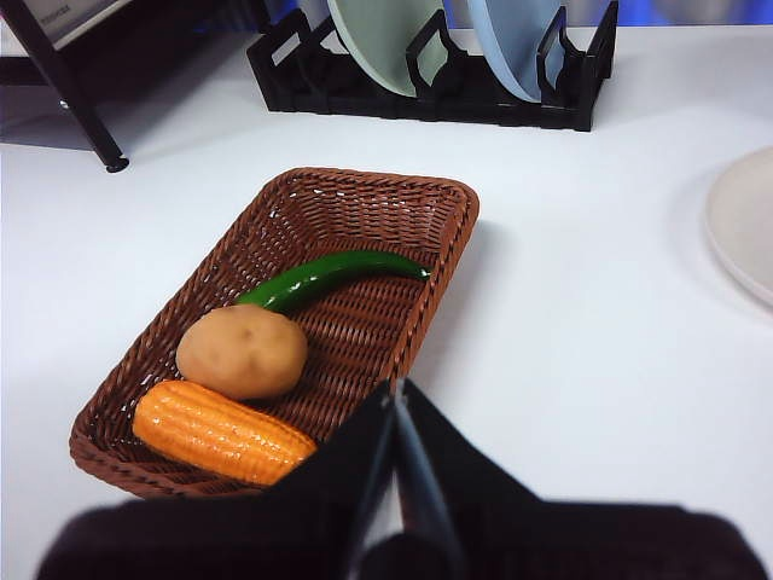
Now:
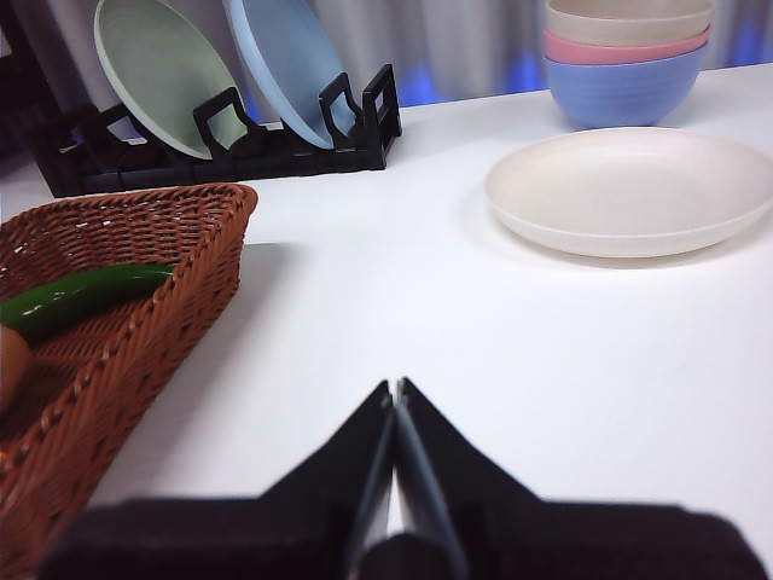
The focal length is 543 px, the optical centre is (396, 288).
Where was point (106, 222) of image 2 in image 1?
[340, 194]
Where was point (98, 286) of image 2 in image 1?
[343, 270]
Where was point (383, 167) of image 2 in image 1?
[590, 128]
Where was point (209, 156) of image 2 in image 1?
[413, 94]
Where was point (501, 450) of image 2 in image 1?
hidden
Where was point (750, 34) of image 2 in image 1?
out of view
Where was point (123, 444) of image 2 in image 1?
hidden
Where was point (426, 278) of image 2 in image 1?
[627, 302]
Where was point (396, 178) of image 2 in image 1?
[603, 145]
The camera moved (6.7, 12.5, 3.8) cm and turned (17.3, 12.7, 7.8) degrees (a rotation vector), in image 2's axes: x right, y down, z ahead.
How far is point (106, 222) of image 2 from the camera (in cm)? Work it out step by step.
In image 1: (340, 194)
Lens distortion: small
Without the rotation = (340, 194) rotated by (-17.3, -12.7, -7.8) degrees = (212, 376)
Shift in y = 376 - 222 = 154 px
Pixels from centre = 376 - 288 = 88 px
Depth = (focal length · move down - pixels from centre · move ahead) / shift = (543 · 12.5 - 88 · 3.8) / 154 = (6787.5 - 334.4) / 154 = 6453.1 / 154 = 41.9 cm
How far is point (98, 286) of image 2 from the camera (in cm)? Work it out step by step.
In image 1: (343, 270)
Lens distortion: small
Without the rotation = (343, 270) rotated by (-17.3, -12.7, -7.8) degrees = (221, 458)
Shift in y = 458 - 286 = 172 px
Pixels from centre = 458 - 288 = 170 px
Depth = (focal length · move down - pixels from centre · move ahead) / shift = (543 · 12.5 - 170 · 3.8) / 172 = (6787.5 - 646) / 172 = 6141.5 / 172 = 35.7 cm
